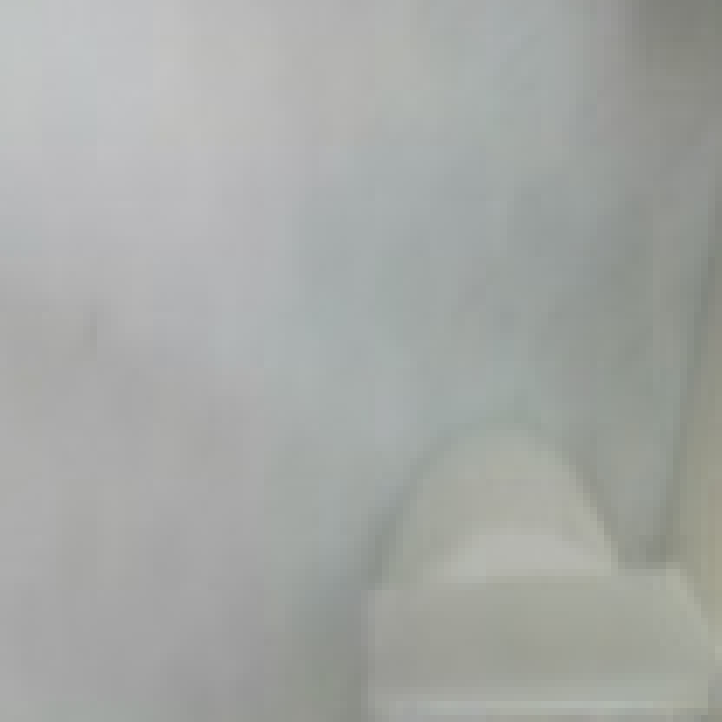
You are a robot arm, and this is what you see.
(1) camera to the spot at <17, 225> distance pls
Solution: The camera is 0.135 metres from the spot at <17, 225>.
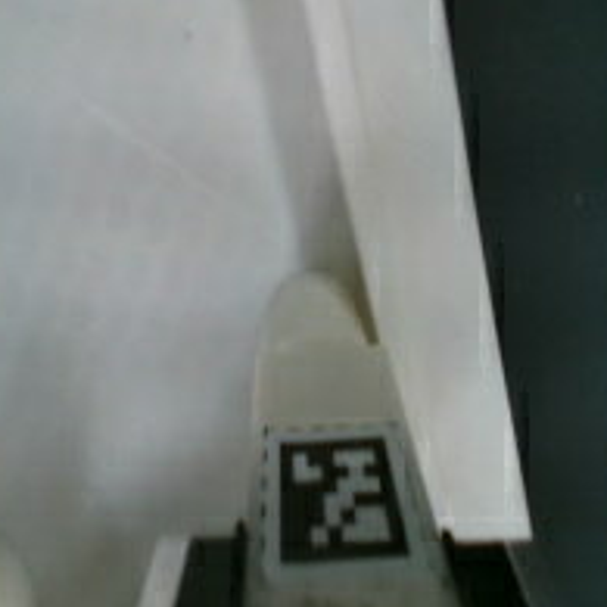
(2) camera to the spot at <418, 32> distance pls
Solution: The camera is 0.109 metres from the spot at <418, 32>.
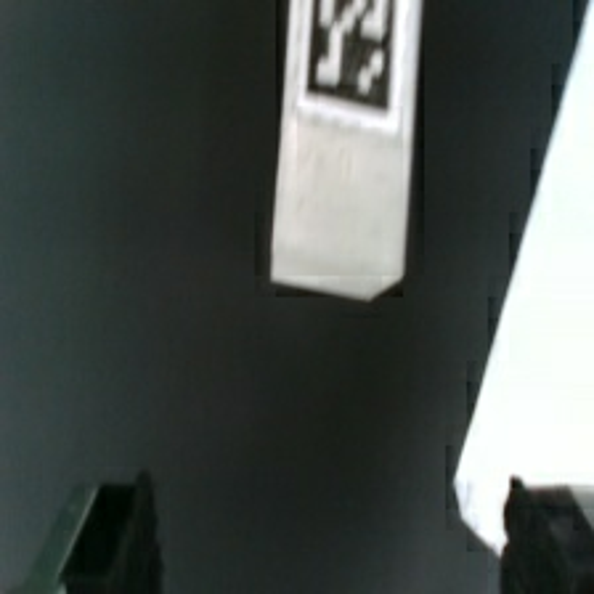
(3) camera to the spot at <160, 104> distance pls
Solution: The camera is 0.125 metres from the spot at <160, 104>.
